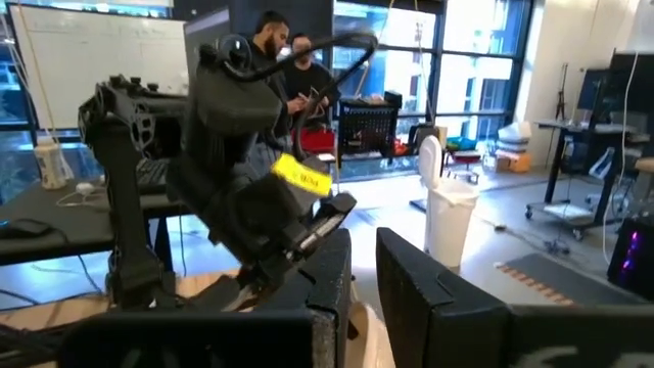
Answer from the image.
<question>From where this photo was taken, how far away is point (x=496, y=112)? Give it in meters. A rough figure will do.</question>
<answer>approximately 4.9 meters</answer>
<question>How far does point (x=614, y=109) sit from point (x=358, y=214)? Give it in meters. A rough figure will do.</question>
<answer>approximately 2.4 meters</answer>
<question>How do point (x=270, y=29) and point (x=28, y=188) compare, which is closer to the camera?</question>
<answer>point (x=28, y=188)</answer>
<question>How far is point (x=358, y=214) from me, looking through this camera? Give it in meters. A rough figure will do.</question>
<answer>approximately 3.5 meters</answer>
